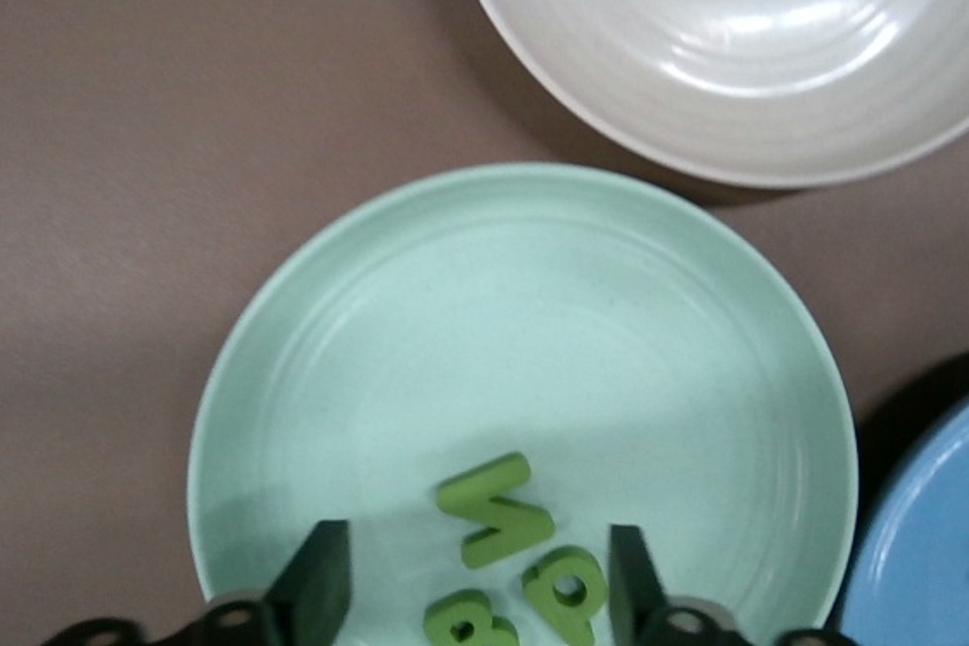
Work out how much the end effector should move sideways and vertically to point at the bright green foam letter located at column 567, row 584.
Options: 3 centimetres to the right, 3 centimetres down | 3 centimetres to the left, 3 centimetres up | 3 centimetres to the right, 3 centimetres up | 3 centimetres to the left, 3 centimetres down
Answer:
3 centimetres to the right, 3 centimetres down
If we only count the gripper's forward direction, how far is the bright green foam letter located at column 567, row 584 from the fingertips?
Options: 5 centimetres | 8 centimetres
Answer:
5 centimetres
